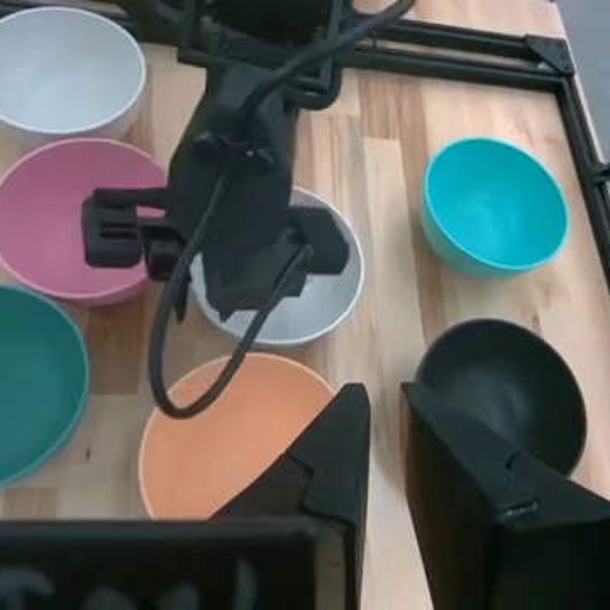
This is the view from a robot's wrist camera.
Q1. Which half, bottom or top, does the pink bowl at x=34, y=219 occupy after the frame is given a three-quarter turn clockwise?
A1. Bottom

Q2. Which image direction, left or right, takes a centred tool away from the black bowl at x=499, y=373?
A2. Left

